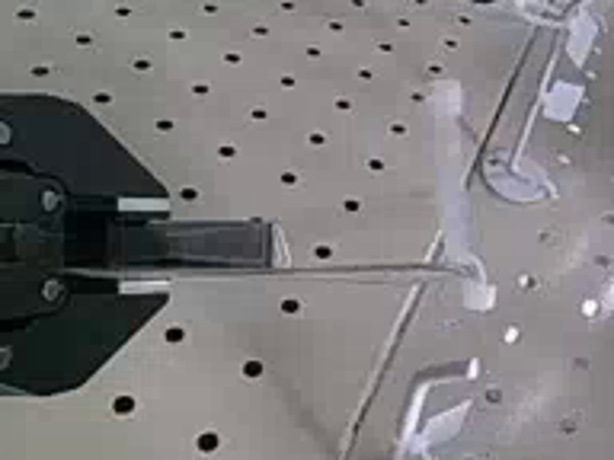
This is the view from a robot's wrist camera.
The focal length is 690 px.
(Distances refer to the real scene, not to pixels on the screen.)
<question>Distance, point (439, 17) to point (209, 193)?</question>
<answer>7.6 inches.</answer>
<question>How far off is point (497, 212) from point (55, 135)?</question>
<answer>8.5 inches.</answer>
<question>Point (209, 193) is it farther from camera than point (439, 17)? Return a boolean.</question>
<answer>False</answer>
